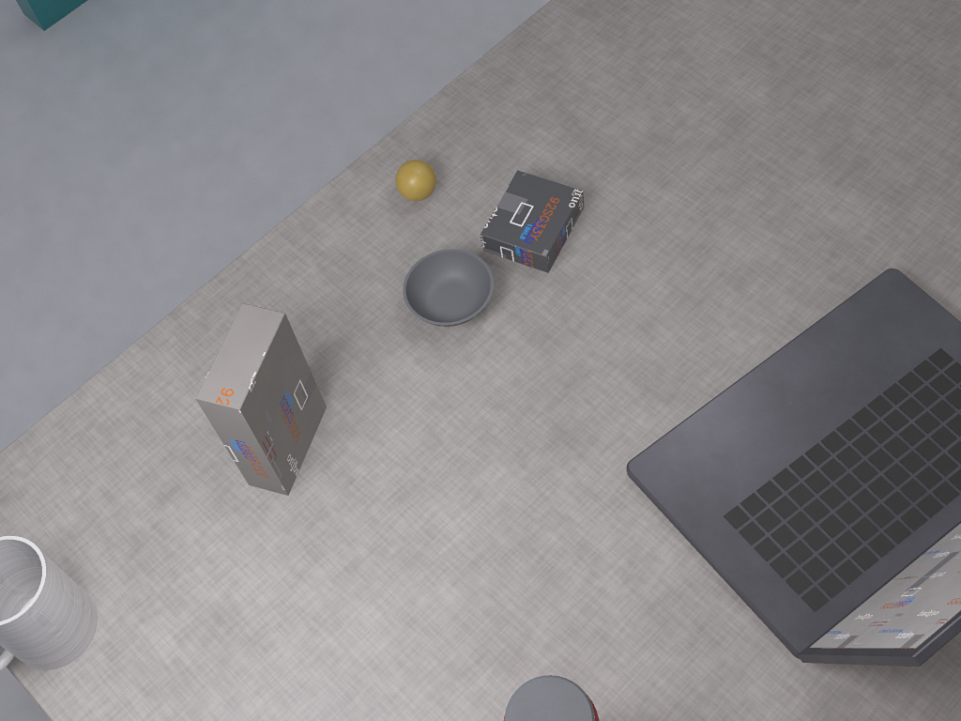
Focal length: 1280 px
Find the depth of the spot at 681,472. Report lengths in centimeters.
113.1

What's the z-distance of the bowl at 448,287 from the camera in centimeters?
126.9

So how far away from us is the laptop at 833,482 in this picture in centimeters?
111.1

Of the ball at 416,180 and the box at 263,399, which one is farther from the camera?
ball

